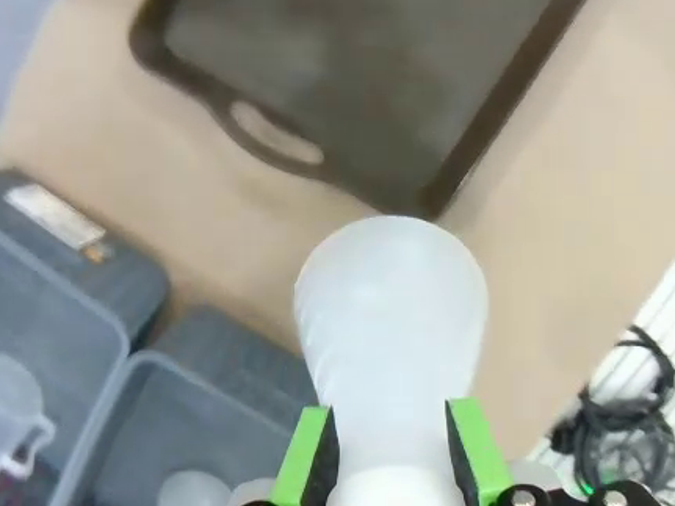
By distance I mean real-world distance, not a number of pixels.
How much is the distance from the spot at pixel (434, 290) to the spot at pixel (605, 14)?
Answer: 0.348 m
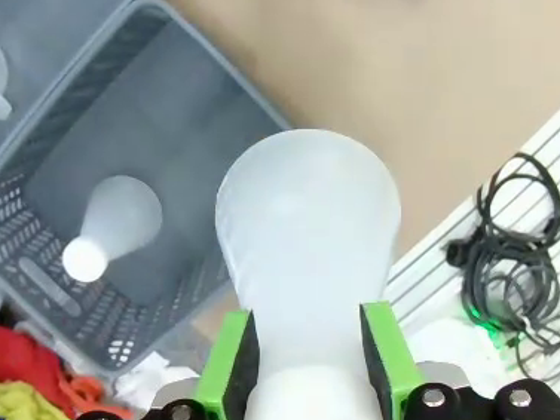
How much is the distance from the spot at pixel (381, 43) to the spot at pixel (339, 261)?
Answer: 0.396 m
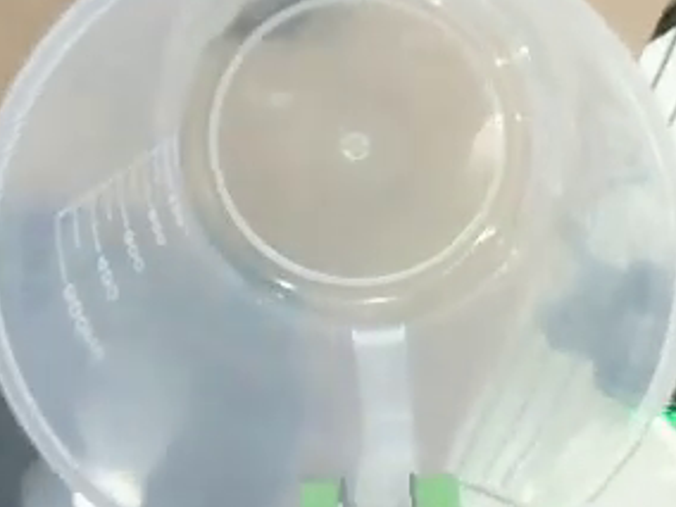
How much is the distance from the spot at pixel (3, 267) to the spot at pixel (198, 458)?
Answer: 0.046 m
